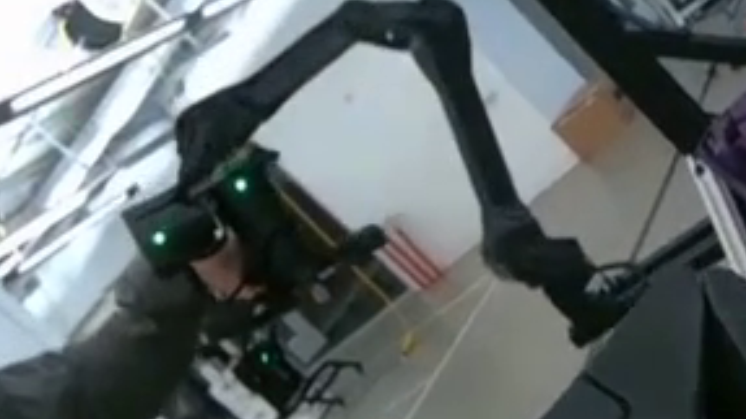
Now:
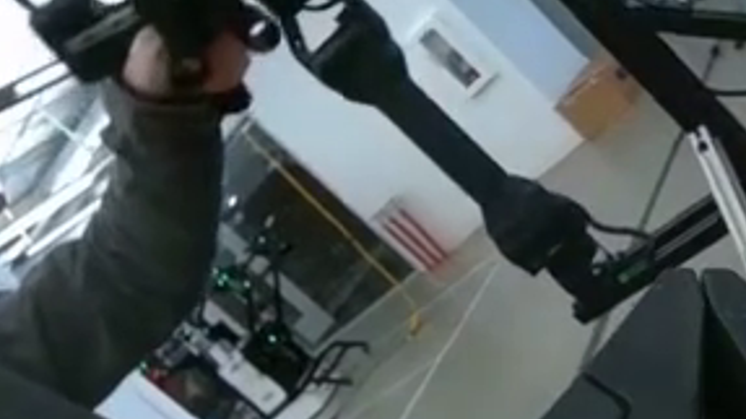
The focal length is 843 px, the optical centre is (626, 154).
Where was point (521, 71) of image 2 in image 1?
[518, 91]
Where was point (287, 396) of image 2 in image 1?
[278, 416]
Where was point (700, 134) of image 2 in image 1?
[697, 156]
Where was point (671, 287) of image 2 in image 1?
on the gripper
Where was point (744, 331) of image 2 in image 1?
on the gripper
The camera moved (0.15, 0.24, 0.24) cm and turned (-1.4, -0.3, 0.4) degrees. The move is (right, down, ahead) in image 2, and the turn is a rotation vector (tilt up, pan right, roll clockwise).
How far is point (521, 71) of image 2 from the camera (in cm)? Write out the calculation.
Match in image 1: (518, 91)
Lens distortion: small
With the camera's turn undone = (518, 91) rotated by (1.4, 0.3, -0.4) degrees = (522, 71)
Disparity in x = 522 - 521 = 1 px, too small to triangulate
Depth: about 460.7 cm
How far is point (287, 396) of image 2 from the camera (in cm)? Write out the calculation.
Match in image 1: (278, 416)
Lens distortion: small
With the camera's turn undone = (278, 416) rotated by (1.4, 0.3, -0.4) degrees = (287, 395)
Disparity in y = 395 - 396 = -1 px, too small to triangulate
Depth: about 419.6 cm
